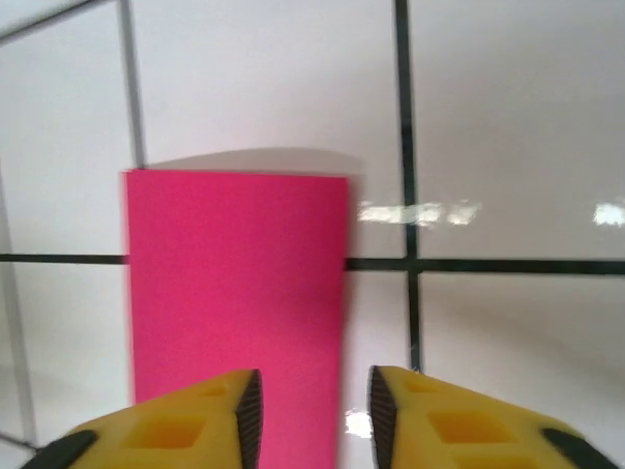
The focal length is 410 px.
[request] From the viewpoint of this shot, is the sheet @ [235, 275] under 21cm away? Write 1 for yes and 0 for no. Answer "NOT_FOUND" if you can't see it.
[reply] 1
